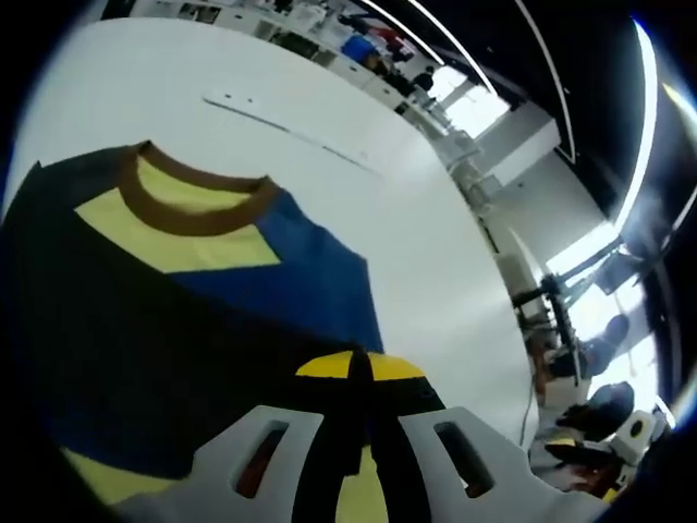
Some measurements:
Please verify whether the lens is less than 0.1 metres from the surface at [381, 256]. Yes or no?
No.
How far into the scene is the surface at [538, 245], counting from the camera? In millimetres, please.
3483 millimetres.
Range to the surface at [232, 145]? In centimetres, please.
Approximately 18.5 centimetres.
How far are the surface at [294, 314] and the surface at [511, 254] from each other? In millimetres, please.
About 2131 millimetres apart.
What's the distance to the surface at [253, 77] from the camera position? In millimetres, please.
I'd say 283 millimetres.
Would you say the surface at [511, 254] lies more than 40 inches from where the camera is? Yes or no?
Yes.
